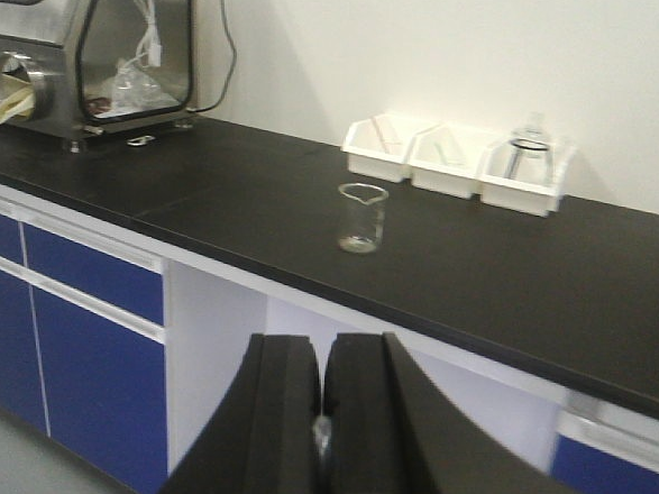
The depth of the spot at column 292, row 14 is 140.6 cm.
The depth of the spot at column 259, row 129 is 157.1 cm.
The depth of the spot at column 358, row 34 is 135.4 cm.
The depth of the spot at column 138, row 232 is 92.2 cm.
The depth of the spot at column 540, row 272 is 87.2 cm.
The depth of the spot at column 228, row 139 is 144.0 cm.
